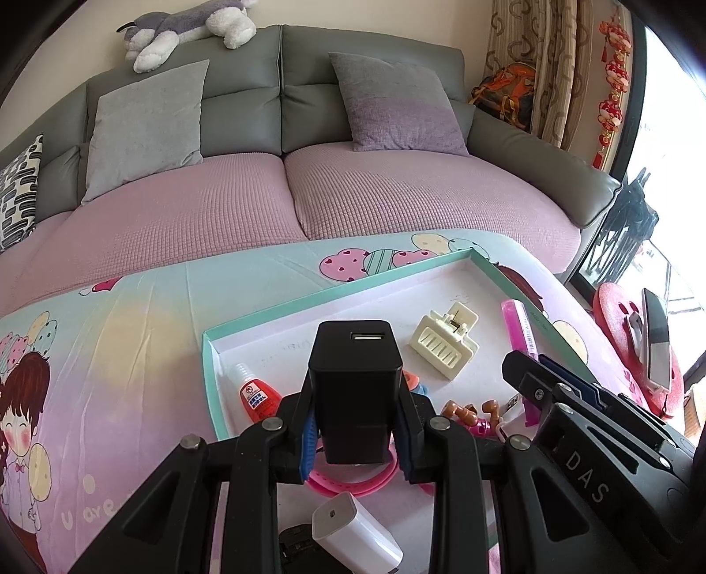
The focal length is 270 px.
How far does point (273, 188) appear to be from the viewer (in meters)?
0.489

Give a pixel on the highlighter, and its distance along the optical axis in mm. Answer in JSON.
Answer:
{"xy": [521, 331], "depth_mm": 138}

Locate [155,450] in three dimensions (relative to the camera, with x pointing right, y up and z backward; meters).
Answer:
(-0.150, -0.112, -0.144)

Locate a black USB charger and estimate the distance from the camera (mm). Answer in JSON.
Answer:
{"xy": [355, 379], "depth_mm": 84}

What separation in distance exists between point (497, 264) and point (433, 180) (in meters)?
0.292

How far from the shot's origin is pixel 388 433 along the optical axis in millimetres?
95

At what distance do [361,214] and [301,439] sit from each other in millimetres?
395

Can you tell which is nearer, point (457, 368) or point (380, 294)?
point (457, 368)

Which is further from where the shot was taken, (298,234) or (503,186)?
(503,186)

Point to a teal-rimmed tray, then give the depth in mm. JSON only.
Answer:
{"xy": [335, 289], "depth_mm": 231}

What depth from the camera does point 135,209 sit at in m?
0.384

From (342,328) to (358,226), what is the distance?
0.334m

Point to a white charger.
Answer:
(353, 538)

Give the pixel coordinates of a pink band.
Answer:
[354, 488]

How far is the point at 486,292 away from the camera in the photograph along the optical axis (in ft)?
0.909

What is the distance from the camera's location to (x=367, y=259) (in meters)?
0.308

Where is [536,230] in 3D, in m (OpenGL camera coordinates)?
(0.430, 0.172, -0.509)

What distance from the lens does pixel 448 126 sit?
68.9 cm

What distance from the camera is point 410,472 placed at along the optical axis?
0.065 metres

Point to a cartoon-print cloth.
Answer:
[110,335]

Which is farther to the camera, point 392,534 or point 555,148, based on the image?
point 555,148

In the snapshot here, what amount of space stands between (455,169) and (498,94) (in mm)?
757

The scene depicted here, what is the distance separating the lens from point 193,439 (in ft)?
0.212
